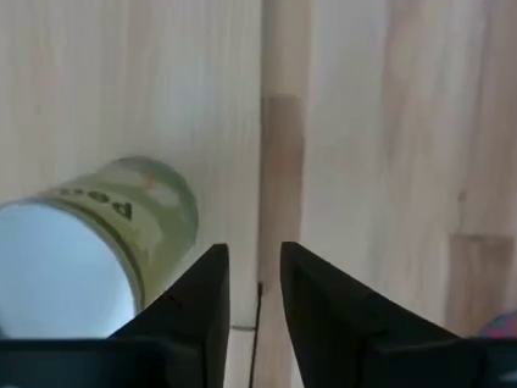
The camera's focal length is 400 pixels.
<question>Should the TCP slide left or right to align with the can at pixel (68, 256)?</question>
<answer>I'm going with left.</answer>
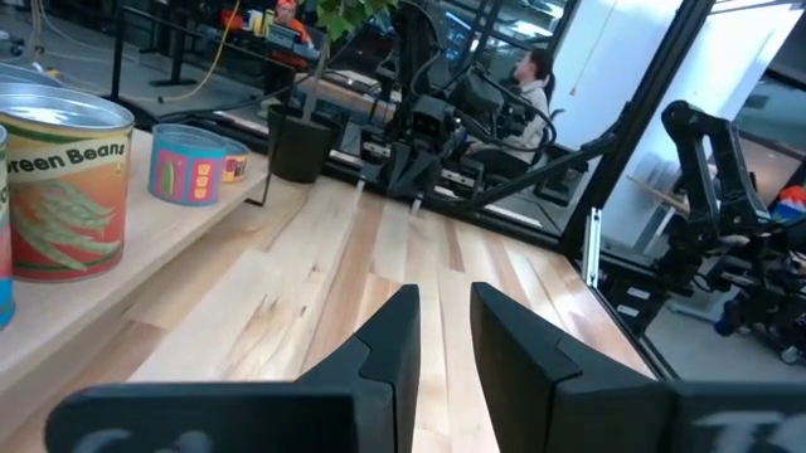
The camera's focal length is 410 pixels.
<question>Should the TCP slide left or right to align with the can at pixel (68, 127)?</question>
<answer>I'm going with left.</answer>
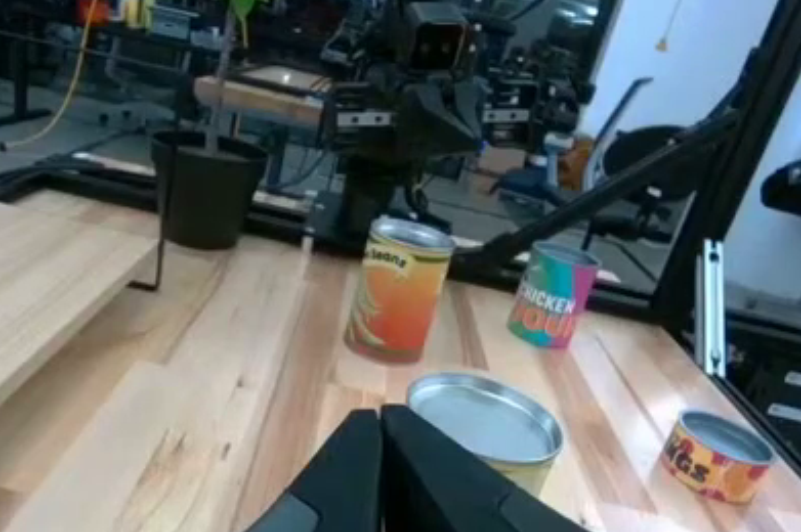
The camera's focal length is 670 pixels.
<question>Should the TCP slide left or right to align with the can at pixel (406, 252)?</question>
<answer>I'm going with right.</answer>
